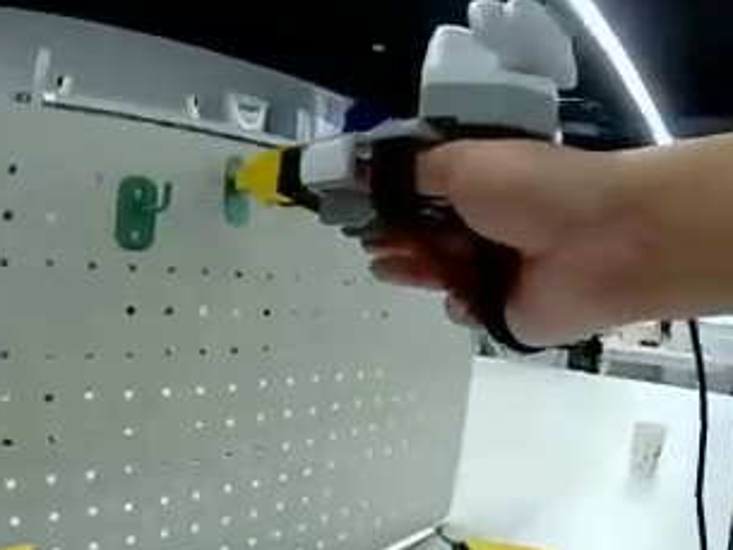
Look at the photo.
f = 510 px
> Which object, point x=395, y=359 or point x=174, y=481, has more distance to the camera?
point x=395, y=359
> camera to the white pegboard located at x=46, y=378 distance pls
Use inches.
9.4 inches
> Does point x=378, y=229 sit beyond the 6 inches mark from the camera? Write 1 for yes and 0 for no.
1
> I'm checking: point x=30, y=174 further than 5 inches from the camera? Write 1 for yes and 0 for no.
1
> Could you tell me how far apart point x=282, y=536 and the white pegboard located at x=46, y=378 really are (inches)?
9.3 inches
